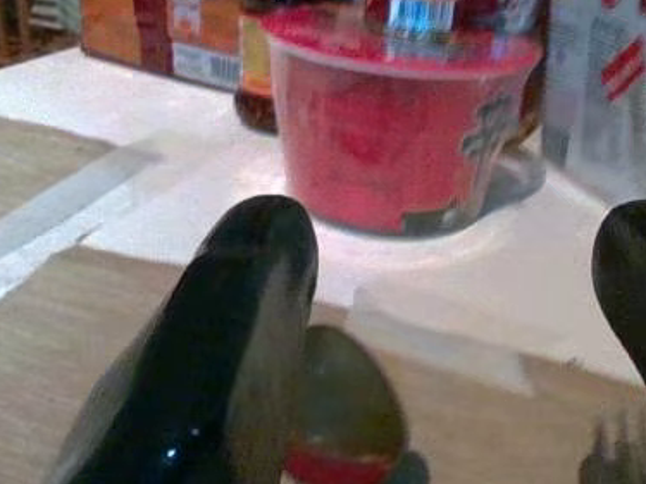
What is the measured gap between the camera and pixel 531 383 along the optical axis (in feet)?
0.757

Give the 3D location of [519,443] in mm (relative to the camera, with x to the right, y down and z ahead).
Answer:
(58, 59, 207)

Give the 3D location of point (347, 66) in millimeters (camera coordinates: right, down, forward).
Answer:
(10, -70, 276)

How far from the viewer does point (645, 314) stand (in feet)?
0.288

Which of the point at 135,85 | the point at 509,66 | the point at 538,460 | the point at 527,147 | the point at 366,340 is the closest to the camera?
the point at 538,460

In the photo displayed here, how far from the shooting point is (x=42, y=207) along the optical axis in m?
0.326

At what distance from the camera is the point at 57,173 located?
1.175ft

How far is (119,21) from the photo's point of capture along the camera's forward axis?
0.499 meters

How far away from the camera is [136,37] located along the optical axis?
0.496 meters

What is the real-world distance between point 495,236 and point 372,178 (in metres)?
0.069

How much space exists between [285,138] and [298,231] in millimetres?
236

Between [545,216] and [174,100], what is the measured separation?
0.832 feet

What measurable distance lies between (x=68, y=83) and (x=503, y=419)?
383 mm

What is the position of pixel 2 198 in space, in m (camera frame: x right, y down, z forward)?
(-0.142, -0.020, 0.331)

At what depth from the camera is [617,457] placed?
203 millimetres

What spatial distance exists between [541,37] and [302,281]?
344mm

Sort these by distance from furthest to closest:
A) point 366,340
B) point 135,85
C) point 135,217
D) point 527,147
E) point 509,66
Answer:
point 135,85 > point 527,147 > point 135,217 > point 509,66 > point 366,340

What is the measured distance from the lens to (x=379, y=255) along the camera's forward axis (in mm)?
307

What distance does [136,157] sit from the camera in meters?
0.380

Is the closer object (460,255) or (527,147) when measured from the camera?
(460,255)

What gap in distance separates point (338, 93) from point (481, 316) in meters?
0.106

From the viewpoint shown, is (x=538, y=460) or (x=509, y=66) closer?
(x=538, y=460)

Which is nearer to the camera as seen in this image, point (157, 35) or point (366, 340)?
point (366, 340)
